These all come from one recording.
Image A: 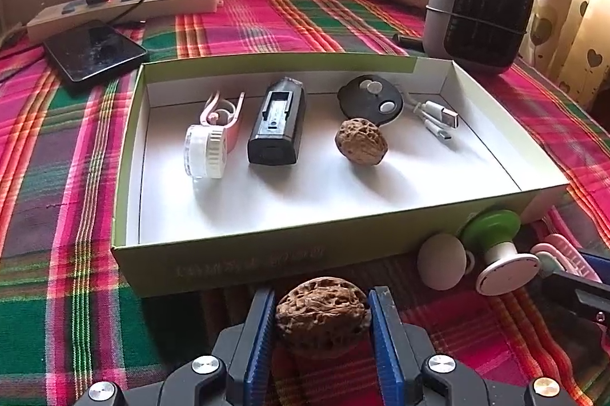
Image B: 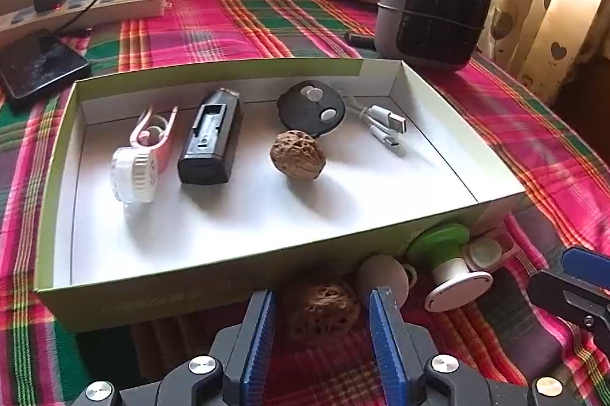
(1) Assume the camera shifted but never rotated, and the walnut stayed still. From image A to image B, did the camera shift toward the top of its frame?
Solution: no
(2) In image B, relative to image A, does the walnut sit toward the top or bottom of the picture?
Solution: top
